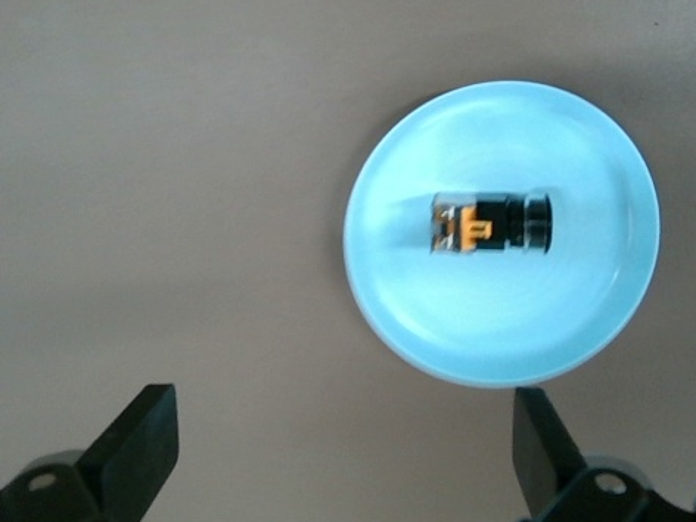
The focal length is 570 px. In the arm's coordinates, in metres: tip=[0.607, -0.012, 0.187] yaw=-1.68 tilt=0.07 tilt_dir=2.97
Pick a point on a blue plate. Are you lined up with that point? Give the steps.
Blue plate: at (491, 317)
Spot straight below the gripper: (364, 258)
Error right in the image ≈ 0.078 m
Error up in the image ≈ -0.044 m
Image right, in the arm's axes = (cos(yaw), sin(yaw)) = (cos(-1.68), sin(-1.68)) = (-0.109, -0.994)
Image up, in the arm's axes = (-sin(yaw), cos(yaw)) = (0.994, -0.109)
Move = error right * image right + error up * image up = 0.078 * (-0.109, -0.994) + (-0.044) * (0.994, -0.109) = (-0.052, -0.073) m
Target = tip + move = (0.607, -0.012) + (-0.052, -0.073) = (0.555, -0.085) m
Length of the move = sqrt((-0.052)^2 + (-0.073)^2) = 0.090 m
Lined up (within 0.02 m)? 0.090 >= 0.02, so no
